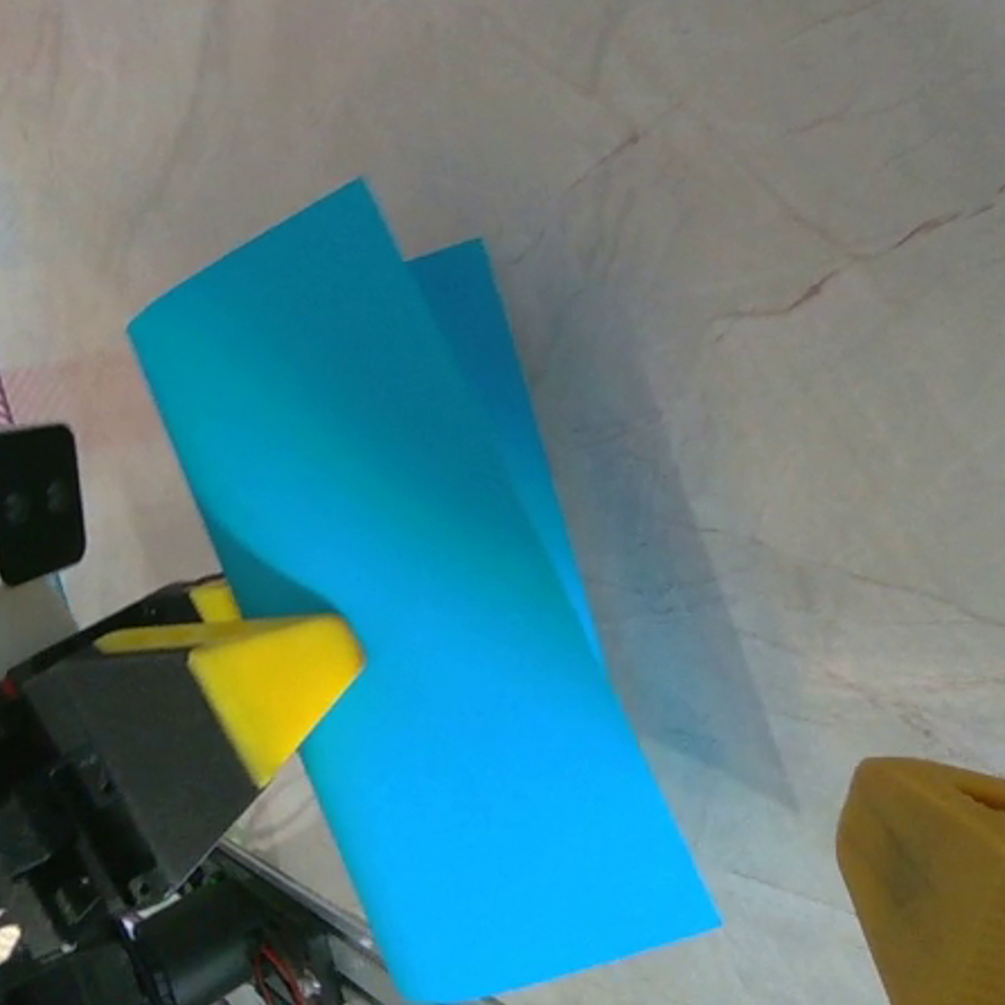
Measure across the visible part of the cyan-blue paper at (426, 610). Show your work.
Actual size ≈ 18.8 cm
Endpoints: (282, 226), (562, 973)
Apparent size = √((562 - 282)² + (973 - 226)²) = 798 px
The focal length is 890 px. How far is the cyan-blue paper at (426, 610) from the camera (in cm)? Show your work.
Distance = focal length · actual size / apparent size = 890 · 18.8 / 798 = 21.0 cm
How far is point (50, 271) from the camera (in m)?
0.542
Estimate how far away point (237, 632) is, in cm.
20.7
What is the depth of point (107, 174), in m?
0.437
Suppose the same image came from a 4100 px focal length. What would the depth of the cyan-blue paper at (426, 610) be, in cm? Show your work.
Distance = focal length · actual size / apparent size = 4100 · 18.8 / 798 = 96.6 cm
